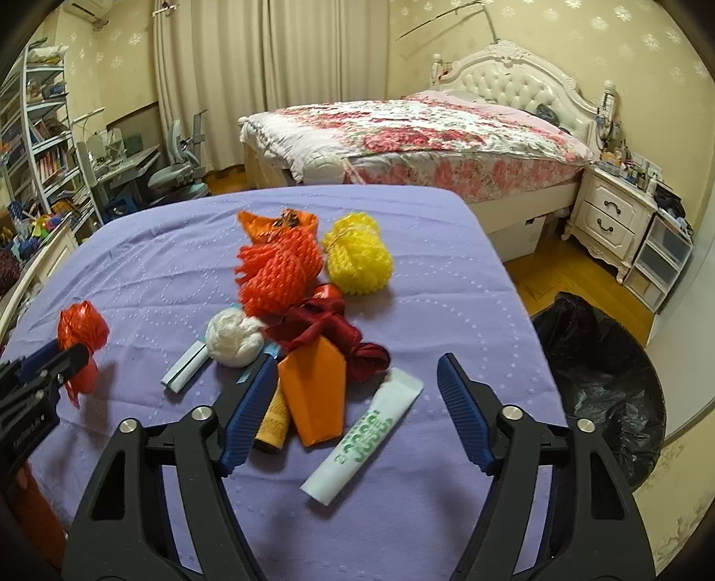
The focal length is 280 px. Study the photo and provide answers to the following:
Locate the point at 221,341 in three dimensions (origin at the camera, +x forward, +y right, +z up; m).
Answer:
(0.152, -0.084, -0.032)

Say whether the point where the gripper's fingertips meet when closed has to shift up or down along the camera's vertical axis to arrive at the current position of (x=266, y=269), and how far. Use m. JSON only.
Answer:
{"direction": "up", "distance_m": 0.050}

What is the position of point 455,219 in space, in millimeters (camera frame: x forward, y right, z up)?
(321, 120, 85)

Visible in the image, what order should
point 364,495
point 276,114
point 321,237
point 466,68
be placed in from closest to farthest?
point 364,495, point 321,237, point 276,114, point 466,68

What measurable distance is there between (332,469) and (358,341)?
7.5 cm

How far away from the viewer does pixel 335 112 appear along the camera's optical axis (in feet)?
3.789

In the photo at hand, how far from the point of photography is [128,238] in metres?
0.324

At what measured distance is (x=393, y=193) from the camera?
38.3 centimetres

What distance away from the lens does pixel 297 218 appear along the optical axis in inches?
10.46

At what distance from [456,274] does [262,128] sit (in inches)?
44.90

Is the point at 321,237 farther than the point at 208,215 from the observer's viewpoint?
No

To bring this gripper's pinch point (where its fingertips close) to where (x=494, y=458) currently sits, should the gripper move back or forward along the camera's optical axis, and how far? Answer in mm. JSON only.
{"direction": "back", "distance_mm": 72}

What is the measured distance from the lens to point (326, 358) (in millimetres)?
148

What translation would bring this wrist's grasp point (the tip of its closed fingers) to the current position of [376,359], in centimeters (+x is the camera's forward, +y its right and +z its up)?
(3.2, 0.9, -0.6)

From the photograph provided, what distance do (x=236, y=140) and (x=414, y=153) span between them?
2471 millimetres

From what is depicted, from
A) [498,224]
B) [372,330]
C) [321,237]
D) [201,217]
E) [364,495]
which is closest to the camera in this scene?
[364,495]

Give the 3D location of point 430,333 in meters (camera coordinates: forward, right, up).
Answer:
(0.195, 0.052, -0.033)

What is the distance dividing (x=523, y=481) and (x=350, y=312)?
0.583ft

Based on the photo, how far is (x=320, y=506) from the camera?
4.37 inches

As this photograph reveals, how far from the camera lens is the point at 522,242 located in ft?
4.039

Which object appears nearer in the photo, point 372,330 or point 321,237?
point 372,330

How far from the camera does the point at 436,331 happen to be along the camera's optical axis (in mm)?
196

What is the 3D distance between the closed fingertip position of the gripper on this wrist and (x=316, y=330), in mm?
34

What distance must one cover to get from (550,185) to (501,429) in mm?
1450

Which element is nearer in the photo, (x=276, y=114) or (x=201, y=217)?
(x=201, y=217)

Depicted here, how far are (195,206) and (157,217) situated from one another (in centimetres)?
7.9

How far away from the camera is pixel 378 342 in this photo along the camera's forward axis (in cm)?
19.2
